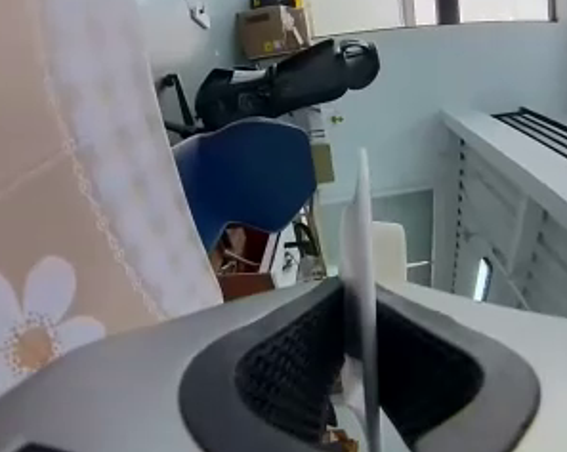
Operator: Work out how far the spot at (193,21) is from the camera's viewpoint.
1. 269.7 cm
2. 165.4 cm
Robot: 2.
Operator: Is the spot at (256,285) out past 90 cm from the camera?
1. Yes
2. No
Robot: 1.
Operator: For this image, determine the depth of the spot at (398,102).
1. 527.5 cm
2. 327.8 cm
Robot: 2.
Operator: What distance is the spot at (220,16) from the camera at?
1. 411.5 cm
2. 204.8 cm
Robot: 2.
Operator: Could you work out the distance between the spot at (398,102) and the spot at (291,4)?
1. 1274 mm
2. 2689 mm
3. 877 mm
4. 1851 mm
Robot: 4.
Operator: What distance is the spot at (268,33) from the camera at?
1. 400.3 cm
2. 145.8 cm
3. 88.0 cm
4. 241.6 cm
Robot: 4.
